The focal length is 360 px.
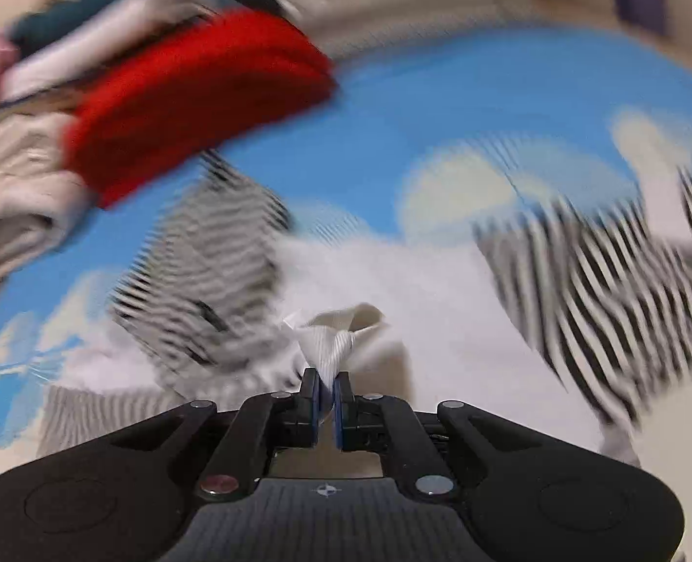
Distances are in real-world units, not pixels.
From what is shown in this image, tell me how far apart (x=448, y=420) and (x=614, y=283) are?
25.7 centimetres

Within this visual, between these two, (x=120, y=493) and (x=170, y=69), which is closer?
(x=120, y=493)

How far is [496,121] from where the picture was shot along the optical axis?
0.465 m

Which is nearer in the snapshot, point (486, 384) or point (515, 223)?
point (486, 384)

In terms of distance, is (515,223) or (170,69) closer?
(515,223)

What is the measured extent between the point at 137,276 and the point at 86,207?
460 millimetres

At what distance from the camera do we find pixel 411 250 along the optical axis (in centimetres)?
34.0

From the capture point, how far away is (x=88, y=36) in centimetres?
50.1

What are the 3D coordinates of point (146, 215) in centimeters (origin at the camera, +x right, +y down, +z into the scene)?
(-36.9, -12.6, 60.0)

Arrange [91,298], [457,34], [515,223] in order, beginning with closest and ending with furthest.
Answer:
[515,223]
[91,298]
[457,34]

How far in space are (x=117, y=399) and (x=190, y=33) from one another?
27.05 inches

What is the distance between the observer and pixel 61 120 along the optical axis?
22.94 inches

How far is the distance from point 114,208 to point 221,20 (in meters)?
0.483

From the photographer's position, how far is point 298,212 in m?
0.442

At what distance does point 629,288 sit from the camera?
9.23 inches

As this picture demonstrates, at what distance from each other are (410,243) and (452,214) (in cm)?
5.9

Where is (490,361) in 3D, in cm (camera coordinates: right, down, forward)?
(10.2, 5.6, 23.9)

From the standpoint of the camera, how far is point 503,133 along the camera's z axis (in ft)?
1.444

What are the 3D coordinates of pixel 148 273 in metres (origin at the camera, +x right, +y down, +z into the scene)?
(-0.256, -0.011, 0.424)

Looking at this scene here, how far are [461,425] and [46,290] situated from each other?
80.7cm

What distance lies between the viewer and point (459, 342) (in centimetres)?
25.9

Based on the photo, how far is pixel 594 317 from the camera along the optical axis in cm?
23.2

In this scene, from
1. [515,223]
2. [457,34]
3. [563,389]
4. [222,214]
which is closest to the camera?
[563,389]
